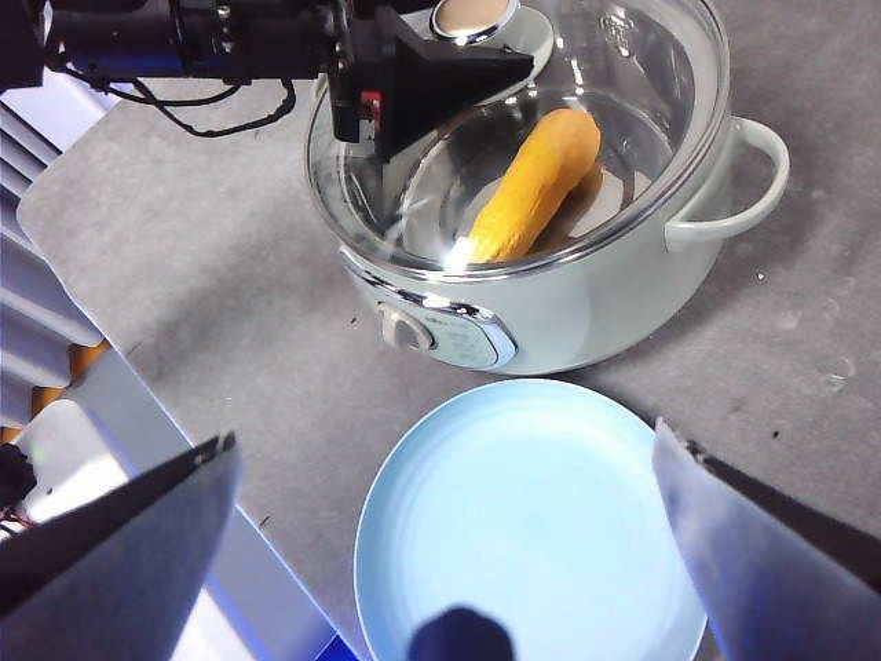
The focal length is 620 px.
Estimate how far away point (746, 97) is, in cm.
45.7
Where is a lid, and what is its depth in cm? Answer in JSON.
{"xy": [606, 83], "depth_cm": 41.8}
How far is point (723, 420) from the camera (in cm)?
36.4
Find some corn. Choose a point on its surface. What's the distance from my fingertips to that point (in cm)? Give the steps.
Where the fingertips would meet: pixel (450, 448), depth ≈ 13.4 cm
Corn: pixel (536, 186), depth ≈ 37.9 cm
Forward = object depth - fingertip depth = 37.9 - 13.4 = 24.5 cm
Right of the fingertips ≈ 5.2 cm
Down from the fingertips ≈ -11.3 cm
Distance = √(forward² + right² + down²) = √(24.5² + 5.2² + (-11.3)²) = 27.5 cm
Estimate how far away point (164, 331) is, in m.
0.54
